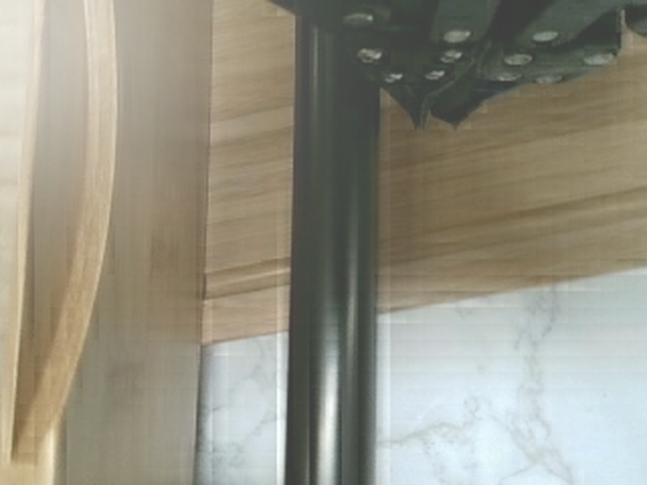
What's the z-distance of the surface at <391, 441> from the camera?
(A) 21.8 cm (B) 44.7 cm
A
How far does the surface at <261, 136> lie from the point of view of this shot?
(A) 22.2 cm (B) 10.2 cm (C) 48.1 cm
A
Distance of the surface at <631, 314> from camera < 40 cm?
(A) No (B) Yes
B
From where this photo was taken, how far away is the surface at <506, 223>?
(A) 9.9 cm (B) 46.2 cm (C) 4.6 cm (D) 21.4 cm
D
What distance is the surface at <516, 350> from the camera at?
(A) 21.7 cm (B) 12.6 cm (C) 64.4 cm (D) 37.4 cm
A
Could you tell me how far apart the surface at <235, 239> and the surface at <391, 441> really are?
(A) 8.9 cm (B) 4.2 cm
A
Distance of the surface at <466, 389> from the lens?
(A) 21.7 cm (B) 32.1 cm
A
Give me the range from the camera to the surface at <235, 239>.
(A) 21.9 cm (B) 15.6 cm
A
